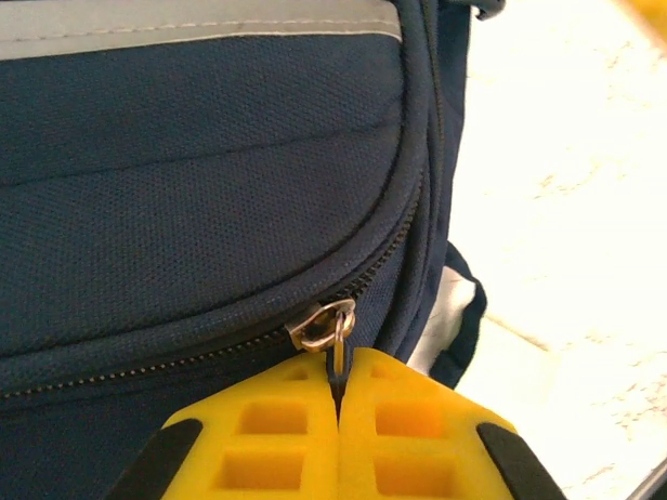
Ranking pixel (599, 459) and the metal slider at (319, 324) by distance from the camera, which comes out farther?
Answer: pixel (599, 459)
